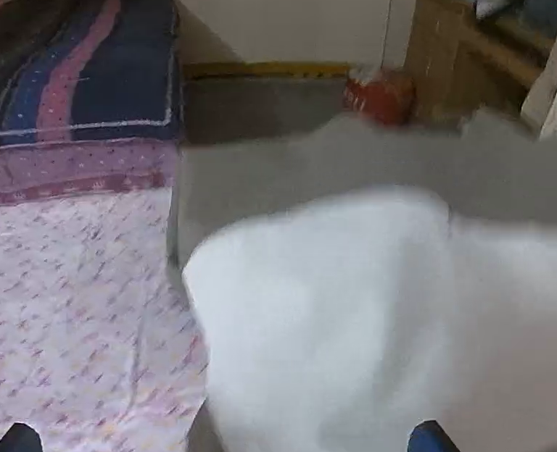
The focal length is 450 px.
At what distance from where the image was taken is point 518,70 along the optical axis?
1259mm

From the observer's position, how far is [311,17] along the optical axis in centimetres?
226.6

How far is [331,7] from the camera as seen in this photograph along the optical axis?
224.5 cm

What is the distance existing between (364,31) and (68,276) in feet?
8.13

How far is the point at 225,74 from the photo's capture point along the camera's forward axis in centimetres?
237.7

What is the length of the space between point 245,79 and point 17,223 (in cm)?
225.9

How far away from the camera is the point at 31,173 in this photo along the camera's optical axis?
1.01 m

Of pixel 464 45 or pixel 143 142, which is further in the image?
pixel 464 45

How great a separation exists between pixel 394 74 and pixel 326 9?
609 millimetres

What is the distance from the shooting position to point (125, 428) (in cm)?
18.0

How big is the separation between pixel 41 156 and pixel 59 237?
0.85m

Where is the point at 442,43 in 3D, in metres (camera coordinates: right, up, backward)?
(0.670, 0.755, -1.627)

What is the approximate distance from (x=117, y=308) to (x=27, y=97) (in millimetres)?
984

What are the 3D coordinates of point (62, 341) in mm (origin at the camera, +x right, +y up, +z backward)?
(-114, -59, -213)

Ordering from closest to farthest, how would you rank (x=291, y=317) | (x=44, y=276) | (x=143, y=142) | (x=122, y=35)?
(x=291, y=317) → (x=44, y=276) → (x=143, y=142) → (x=122, y=35)

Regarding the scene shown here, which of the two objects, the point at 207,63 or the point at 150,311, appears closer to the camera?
the point at 150,311

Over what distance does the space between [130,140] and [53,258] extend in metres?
0.81

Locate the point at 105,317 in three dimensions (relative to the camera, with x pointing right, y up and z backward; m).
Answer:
(-0.094, -0.049, -0.229)

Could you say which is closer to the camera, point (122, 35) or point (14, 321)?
point (14, 321)

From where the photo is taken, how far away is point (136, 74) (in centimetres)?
106.2

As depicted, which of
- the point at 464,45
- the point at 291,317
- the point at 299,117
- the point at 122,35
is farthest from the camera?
the point at 299,117

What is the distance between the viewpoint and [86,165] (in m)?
1.03

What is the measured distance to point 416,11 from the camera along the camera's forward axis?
1770 mm
